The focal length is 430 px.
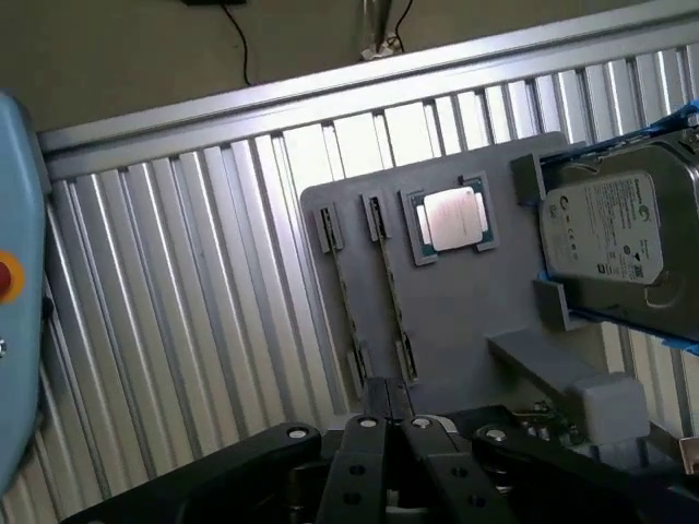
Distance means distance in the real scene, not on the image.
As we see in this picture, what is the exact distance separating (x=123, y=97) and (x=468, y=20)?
3.214 ft

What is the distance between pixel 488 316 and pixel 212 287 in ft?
0.71

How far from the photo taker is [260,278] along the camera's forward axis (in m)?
0.34

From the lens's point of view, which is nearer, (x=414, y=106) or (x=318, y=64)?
(x=414, y=106)

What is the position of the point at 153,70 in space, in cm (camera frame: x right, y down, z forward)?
(-54.0, -54.5, 118.0)

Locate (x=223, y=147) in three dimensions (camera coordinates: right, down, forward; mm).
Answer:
(-97, -92, 332)

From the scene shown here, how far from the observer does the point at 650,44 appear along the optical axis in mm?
329

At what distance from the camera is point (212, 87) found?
1.18 meters

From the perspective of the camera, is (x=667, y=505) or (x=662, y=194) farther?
(x=662, y=194)

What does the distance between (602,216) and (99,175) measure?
1.153ft

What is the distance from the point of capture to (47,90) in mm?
1181

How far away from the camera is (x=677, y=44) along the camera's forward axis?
33.0 cm

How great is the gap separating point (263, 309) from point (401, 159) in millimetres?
158

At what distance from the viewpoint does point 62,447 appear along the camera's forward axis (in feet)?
1.12

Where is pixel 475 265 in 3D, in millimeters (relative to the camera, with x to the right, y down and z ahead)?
(97, -1, 328)

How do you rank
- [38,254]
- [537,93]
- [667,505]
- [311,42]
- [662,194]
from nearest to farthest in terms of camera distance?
[667,505] < [662,194] < [38,254] < [537,93] < [311,42]

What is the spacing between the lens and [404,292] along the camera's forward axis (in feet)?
1.08

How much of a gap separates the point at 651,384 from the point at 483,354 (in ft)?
0.48

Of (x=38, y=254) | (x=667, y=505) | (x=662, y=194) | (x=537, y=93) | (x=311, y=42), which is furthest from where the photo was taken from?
(x=311, y=42)

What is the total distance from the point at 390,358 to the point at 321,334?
0.06m

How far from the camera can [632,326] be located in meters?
0.24

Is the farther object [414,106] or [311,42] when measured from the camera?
[311,42]

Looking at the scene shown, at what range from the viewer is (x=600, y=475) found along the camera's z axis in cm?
8.4
